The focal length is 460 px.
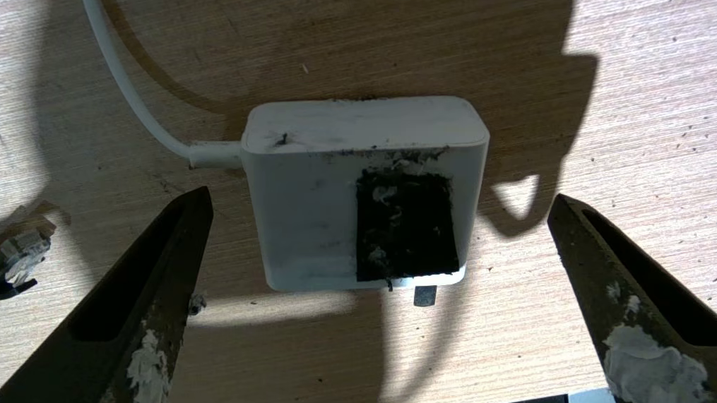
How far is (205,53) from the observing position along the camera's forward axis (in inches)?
4.78

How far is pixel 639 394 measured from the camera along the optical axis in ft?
0.276

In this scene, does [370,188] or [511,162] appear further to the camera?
[511,162]

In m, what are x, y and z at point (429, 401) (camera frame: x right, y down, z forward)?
(0.033, 0.096, 0.213)

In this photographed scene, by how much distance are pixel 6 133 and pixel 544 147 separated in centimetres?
16.0

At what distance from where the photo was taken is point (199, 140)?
134mm

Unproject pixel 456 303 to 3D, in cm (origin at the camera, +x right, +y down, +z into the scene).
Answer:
(3.8, 4.0, 17.8)

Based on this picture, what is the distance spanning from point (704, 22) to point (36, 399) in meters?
0.175

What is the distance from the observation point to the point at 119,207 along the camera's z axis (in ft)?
0.469

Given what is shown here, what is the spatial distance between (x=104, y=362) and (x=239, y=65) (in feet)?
0.274

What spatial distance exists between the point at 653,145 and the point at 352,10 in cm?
10.5

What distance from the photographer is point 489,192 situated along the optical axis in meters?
0.152

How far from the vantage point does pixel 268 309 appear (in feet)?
0.568

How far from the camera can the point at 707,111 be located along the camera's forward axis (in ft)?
0.475

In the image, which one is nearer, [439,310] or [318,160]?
[318,160]

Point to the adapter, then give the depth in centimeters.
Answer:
(364, 193), 10.9 centimeters

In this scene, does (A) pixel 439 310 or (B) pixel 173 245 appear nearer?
(B) pixel 173 245

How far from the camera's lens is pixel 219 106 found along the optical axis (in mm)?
129
